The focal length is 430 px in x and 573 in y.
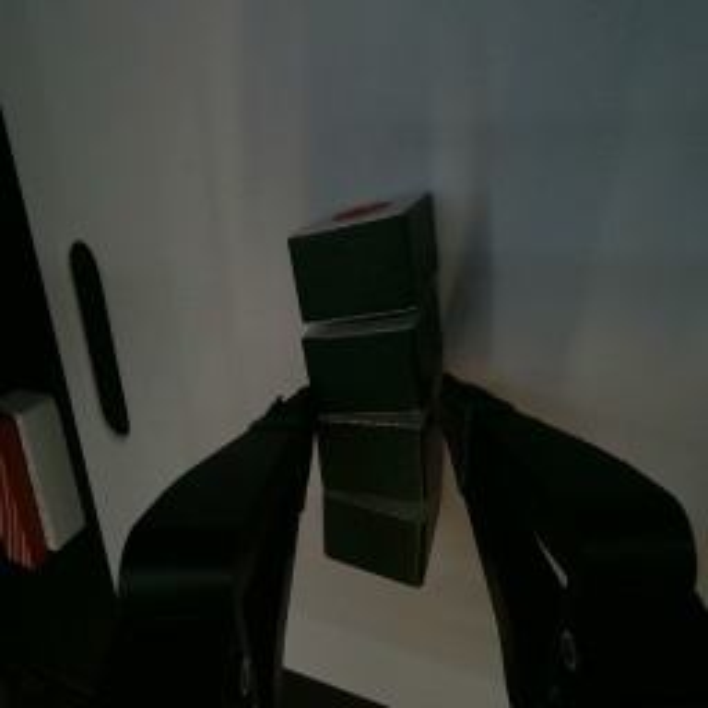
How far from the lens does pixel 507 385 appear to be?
14.6 centimetres

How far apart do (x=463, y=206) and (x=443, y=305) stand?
0.98 inches

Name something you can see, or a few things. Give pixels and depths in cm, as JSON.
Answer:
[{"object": "dark green sushi roll", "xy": [369, 388], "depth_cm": 12.7}]

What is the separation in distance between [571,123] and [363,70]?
6.2 cm

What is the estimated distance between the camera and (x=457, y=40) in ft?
0.41

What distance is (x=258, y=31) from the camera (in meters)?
0.14

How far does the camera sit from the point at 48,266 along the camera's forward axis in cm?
20.6

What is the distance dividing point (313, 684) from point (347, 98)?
0.667ft

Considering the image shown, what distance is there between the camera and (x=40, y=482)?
0.23 metres

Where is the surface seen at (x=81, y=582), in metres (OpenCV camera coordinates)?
(-0.178, 0.110, 0.277)

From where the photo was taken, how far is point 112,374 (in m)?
0.21

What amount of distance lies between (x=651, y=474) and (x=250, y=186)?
6.06 inches

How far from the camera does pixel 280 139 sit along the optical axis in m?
0.15

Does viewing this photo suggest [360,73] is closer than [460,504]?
Yes

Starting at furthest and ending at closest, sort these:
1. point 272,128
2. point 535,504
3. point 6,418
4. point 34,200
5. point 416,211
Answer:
point 6,418
point 34,200
point 272,128
point 416,211
point 535,504

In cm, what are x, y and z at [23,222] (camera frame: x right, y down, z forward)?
(-16.2, -4.8, 20.8)

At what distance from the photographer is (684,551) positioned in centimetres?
7.0

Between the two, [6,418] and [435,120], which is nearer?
[435,120]
